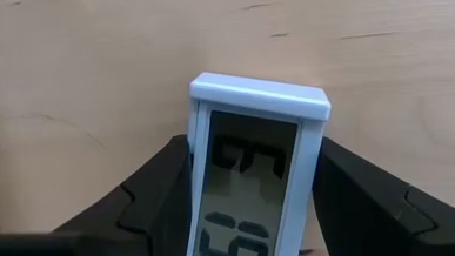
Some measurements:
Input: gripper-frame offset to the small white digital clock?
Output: 0 mm to the right, 16 mm up and 12 mm back in the hand's frame.
